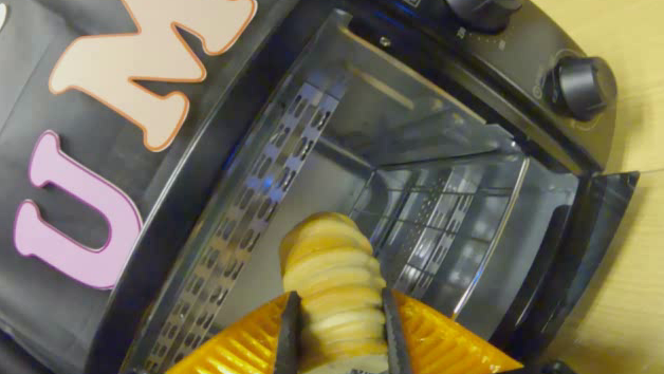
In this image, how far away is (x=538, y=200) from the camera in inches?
6.41

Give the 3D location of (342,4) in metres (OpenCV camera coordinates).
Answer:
(0.003, -0.078, 0.113)

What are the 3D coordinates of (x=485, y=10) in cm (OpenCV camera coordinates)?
(6.0, -7.8, 10.9)

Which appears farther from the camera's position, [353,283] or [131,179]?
[131,179]

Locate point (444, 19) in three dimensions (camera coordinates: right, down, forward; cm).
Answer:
(4.3, -7.3, 11.3)

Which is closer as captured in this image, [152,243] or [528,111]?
[152,243]

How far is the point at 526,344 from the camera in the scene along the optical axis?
0.450 ft

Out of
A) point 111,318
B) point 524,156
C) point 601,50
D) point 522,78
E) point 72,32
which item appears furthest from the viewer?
point 72,32

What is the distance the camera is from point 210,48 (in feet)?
1.830

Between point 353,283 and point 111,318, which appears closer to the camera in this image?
point 111,318

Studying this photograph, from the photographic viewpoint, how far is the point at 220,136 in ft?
0.343

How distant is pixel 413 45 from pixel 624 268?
0.168 m

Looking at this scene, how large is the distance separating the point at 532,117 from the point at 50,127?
0.752 metres

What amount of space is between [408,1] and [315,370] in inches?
6.31

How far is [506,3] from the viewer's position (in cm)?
10.6

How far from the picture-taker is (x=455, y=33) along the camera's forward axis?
0.115m

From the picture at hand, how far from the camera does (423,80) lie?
0.139m

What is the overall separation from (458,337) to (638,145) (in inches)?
7.16

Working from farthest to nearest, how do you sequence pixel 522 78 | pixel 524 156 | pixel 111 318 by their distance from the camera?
1. pixel 524 156
2. pixel 522 78
3. pixel 111 318

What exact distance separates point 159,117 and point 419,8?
0.562m

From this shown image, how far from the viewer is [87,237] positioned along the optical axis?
54.7 cm

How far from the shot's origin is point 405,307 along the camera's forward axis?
12.7 centimetres

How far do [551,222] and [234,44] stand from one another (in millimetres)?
598
